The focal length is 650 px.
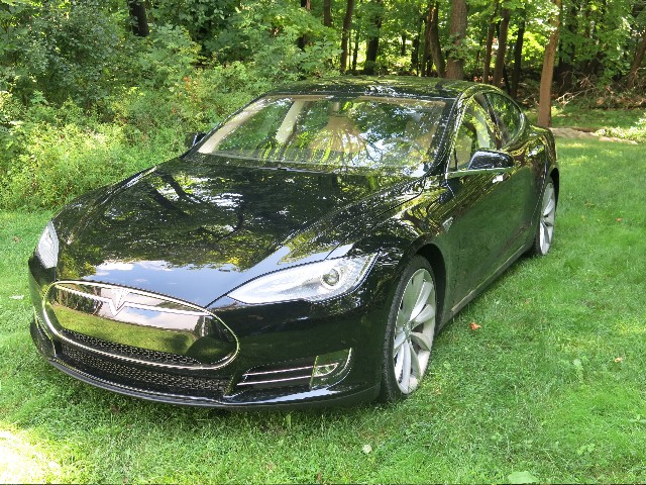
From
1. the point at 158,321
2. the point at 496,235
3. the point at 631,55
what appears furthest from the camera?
the point at 631,55

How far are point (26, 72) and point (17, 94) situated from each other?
1.49ft

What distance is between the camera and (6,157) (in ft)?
24.3

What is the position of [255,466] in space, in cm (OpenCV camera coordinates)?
(-27, 91, 263)

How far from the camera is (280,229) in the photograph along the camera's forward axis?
115 inches

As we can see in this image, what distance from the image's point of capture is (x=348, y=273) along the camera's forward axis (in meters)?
2.76

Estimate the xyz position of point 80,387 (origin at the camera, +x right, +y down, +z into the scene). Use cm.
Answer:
(-120, 72, 319)

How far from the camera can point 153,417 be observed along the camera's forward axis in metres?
2.96

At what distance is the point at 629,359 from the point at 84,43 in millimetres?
8111

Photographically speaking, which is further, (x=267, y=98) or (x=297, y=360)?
(x=267, y=98)

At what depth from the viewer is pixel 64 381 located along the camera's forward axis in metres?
3.26

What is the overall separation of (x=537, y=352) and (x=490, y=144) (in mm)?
1416

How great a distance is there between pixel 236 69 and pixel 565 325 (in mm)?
7582

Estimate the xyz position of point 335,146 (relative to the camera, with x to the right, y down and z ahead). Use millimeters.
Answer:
(76, -584, 3910)

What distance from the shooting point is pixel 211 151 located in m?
4.23

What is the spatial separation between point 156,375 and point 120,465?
379 millimetres

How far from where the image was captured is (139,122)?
898cm

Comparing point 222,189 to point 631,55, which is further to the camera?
point 631,55

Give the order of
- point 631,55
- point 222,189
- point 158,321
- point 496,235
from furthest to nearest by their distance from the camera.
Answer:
point 631,55
point 496,235
point 222,189
point 158,321

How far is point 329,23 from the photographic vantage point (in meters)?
18.9

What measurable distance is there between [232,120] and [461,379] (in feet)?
7.80

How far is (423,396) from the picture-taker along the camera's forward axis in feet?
10.6

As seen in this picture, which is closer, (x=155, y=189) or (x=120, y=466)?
(x=120, y=466)
